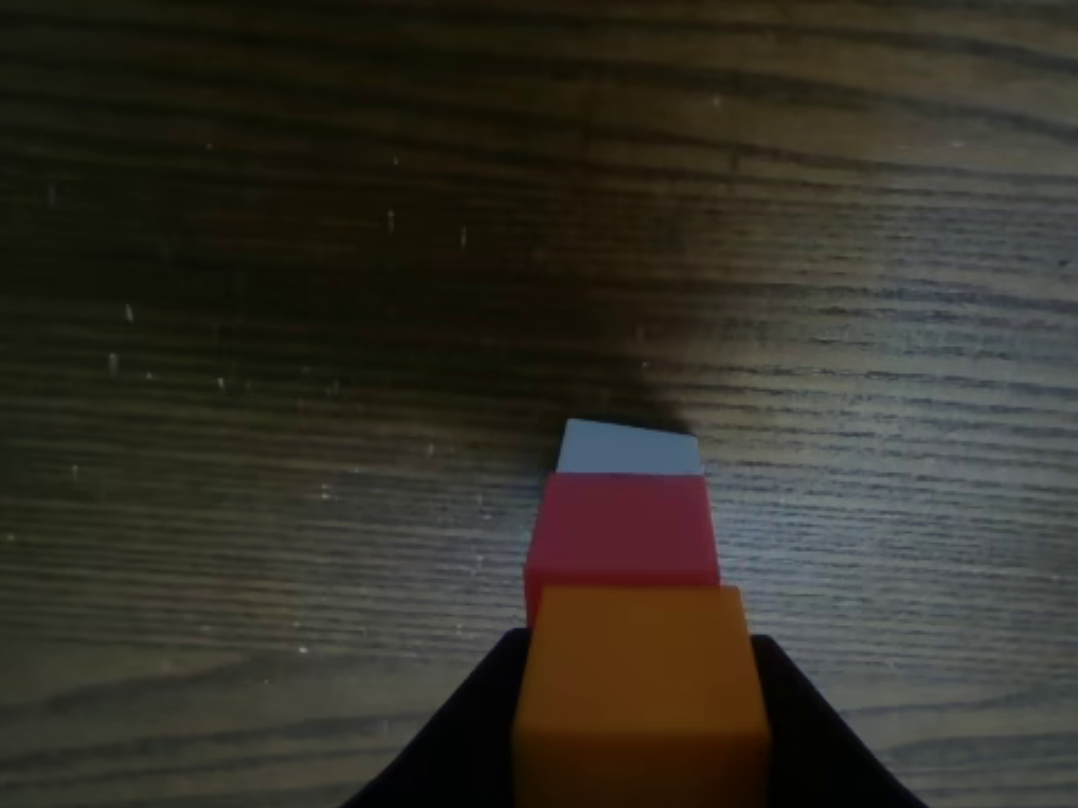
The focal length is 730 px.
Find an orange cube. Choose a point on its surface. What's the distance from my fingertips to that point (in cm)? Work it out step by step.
Where the fingertips would meet: pixel (633, 675), depth ≈ 9.7 cm
Orange cube: pixel (642, 732), depth ≈ 7.5 cm
Forward = object depth - fingertip depth = 7.5 - 9.7 = -2.2 cm
Right of the fingertips ≈ 0.1 cm
Down from the fingertips ≈ -0.2 cm
Straight-line distance = √(forward² + right² + down²) = √((-2.2)² + 0.1² + (-0.2)²) = 2.2 cm
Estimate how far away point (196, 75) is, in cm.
12.0
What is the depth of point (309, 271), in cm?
13.2
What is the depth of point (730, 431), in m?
0.144
